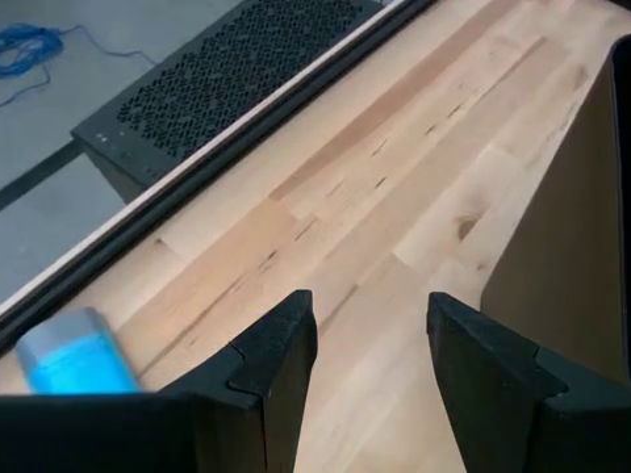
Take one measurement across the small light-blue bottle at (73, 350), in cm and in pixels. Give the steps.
Actual size: about 8.0 cm
Opposite edges: (15, 350), (118, 350)
Size in the image = 118 - 15 = 103 px
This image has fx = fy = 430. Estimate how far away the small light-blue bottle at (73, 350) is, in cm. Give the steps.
Distance = focal length * actual size / size in the image = 430 * 8.0 / 103 = 33.4 cm
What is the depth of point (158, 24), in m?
1.72
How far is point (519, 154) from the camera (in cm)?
46.3
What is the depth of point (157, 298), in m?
0.38
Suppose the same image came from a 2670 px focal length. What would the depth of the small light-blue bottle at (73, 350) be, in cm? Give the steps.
Distance = focal length * actual size / size in the image = 2670 * 8.0 / 103 = 207.4 cm
